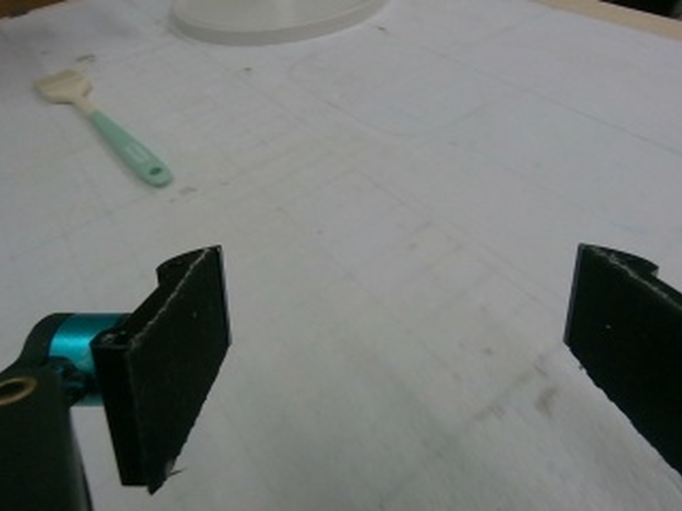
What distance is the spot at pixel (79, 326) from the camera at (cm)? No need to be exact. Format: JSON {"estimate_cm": 8}
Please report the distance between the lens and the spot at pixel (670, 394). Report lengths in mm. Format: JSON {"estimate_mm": 67}
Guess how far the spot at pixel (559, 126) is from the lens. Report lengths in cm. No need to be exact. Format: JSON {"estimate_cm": 26}
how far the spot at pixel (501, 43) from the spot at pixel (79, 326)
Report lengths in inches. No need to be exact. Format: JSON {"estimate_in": 14}
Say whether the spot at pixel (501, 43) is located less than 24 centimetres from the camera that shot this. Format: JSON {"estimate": false}
